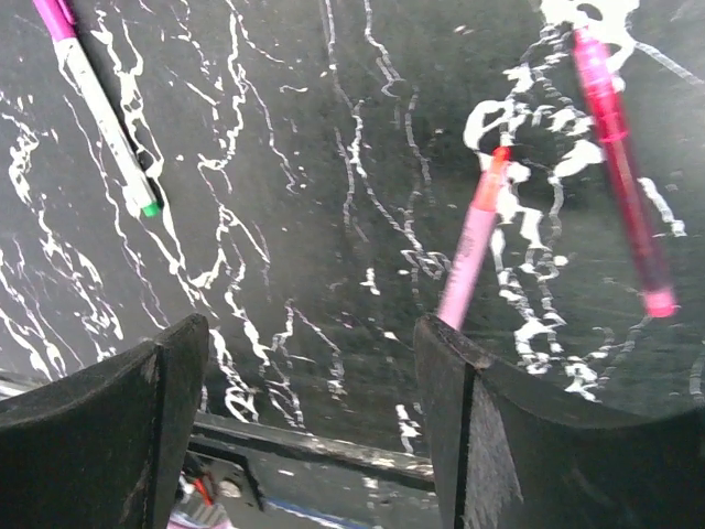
Question: If the image were flipped only top to bottom, which side of the pink pen at (603,99) would the pink cap at (62,32) be on, left or right?
Answer: left

Question: Towing the pink pen at (603,99) and the pink cap at (62,32) away from the lens together, is the pink pen at (603,99) the trailing one?
Answer: yes

Question: Were the photo reflected across its vertical midline, where would the pink pen at (603,99) end up, left or right?
Answer: left

Question: To set a cup down as far from the pink cap at (62,32) as possible, which side of the image should it go on, right or left?
Answer: right

